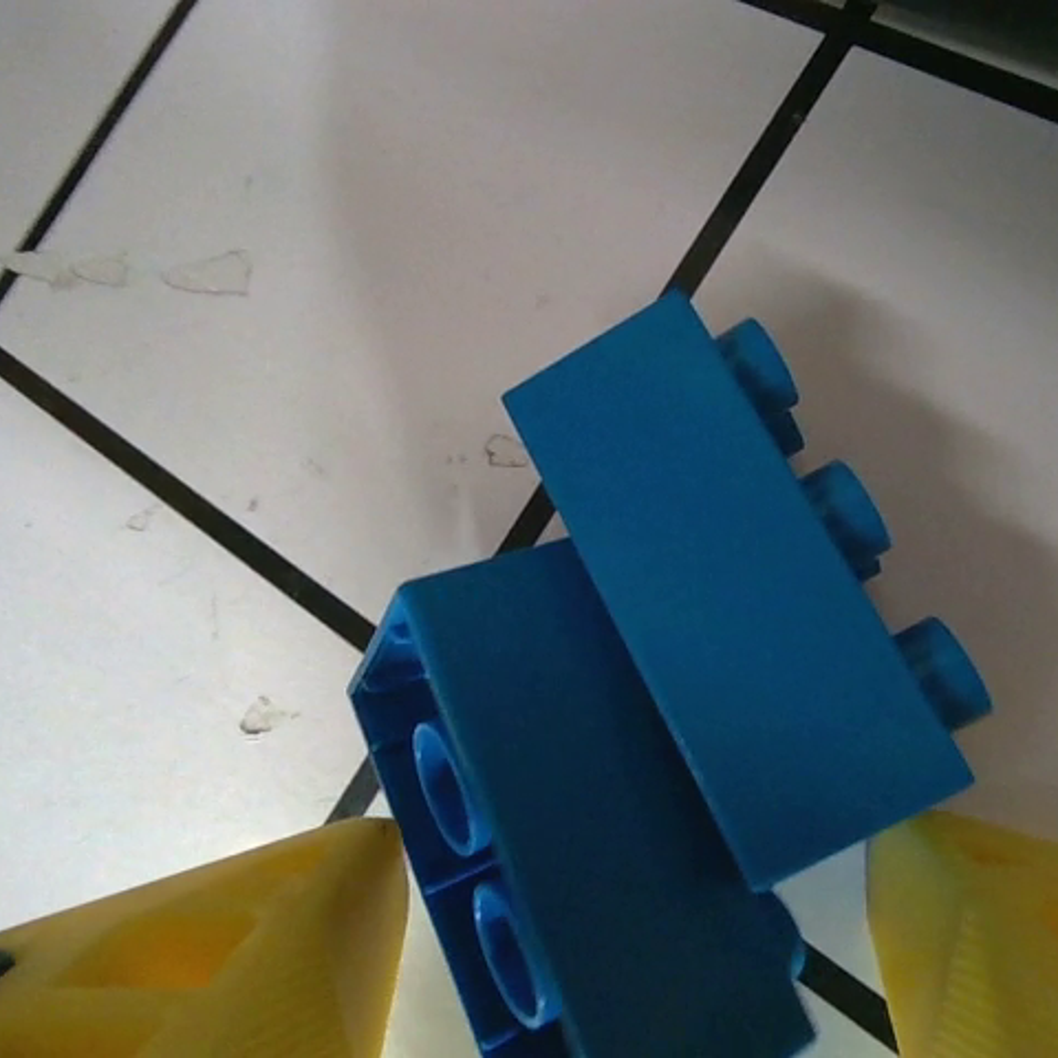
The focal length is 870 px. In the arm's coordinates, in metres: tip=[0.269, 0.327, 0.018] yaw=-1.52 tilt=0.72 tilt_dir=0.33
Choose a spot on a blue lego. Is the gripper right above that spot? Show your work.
Blue lego: pixel (807, 717)
Where the gripper would land: (633, 859)
Error right in the picture ≈ 0.021 m
Error up in the picture ≈ 0.014 m
Picture right, in the arm's axes = (cos(yaw), sin(yaw)) = (cos(-1.52), sin(-1.52)) = (0.051, -0.999)
Picture up, in the arm's axes = (-sin(yaw), cos(yaw)) = (0.999, 0.051)
Move = error right * picture right + error up * picture up = 0.021 * (0.051, -0.999) + 0.014 * (0.999, 0.051) = (0.015, -0.020) m
Goal = tip + move = (0.269, 0.327) + (0.015, -0.020) = (0.284, 0.307) m
Length of the move = sqrt(0.015^2 + (-0.020)^2) = 0.025 m
Lined up (within 0.02 m)? 0.025 >= 0.02, so no
